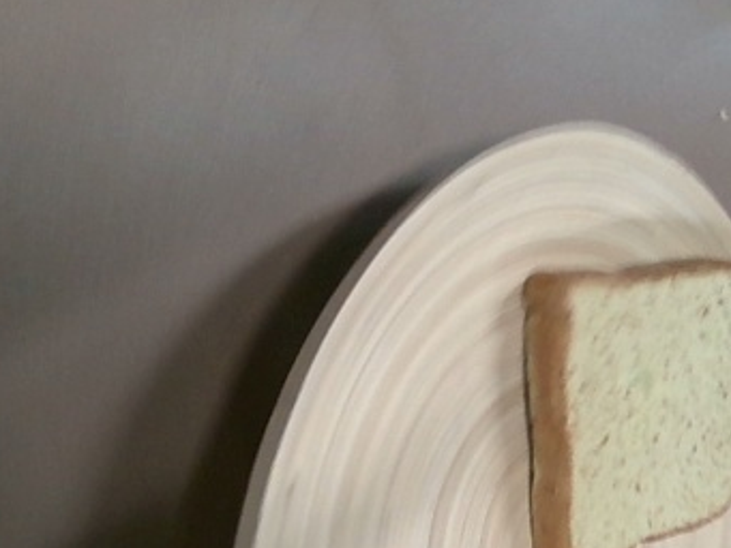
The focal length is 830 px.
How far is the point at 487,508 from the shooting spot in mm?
284

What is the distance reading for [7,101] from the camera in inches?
8.42

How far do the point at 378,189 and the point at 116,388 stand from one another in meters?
0.108

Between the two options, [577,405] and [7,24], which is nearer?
[7,24]

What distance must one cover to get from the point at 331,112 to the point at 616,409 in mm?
144

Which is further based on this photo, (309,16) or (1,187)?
(309,16)

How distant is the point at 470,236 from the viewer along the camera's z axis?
25.6 cm

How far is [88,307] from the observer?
0.221 m

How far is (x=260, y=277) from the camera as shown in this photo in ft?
0.831

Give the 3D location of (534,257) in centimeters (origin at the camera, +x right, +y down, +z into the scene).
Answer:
(5.8, -0.5, 28.4)

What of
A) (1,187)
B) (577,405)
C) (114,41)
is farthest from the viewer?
(577,405)

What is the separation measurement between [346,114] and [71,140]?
8.8 centimetres

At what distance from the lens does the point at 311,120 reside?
0.881ft

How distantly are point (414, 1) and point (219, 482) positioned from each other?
6.86 inches

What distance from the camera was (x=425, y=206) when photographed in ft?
0.764

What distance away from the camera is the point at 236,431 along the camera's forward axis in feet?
0.804

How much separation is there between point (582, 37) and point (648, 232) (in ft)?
0.307

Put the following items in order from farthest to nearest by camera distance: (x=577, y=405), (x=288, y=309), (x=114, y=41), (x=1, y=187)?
(x=577, y=405) → (x=288, y=309) → (x=114, y=41) → (x=1, y=187)

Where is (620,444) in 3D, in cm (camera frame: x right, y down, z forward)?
(9.5, 6.3, 29.6)

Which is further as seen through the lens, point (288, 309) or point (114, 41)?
point (288, 309)

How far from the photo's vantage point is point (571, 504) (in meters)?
0.285

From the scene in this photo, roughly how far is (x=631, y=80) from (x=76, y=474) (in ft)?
0.940

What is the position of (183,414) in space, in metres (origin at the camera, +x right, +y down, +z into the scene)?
(-0.050, 0.039, 0.235)
